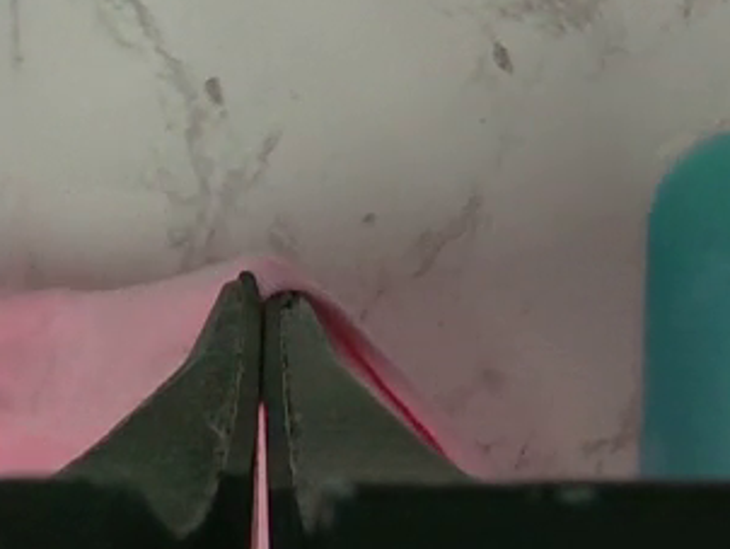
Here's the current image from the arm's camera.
what is distance of the spot at (484,76) to the camera
Use inches.

14.3 inches

what is distance of the spot at (390,35) to the camera
Use inches.

15.0 inches

what is distance of the spot at (453,315) to the camera
Use inches.

14.2 inches

what is distance of the spot at (511,284) to the camera
Use inches.

13.9 inches

what is distance of the spot at (97,332) to the camera
Use inches.

11.7 inches

what is distance of the spot at (470,390) to the camera
Use inches.

14.0 inches

depth from camera for the spot at (218,119)
Use inches.

16.1 inches

Could you work out the distance between the spot at (390,35) and the spot at (97,332), in inches?

6.7 inches

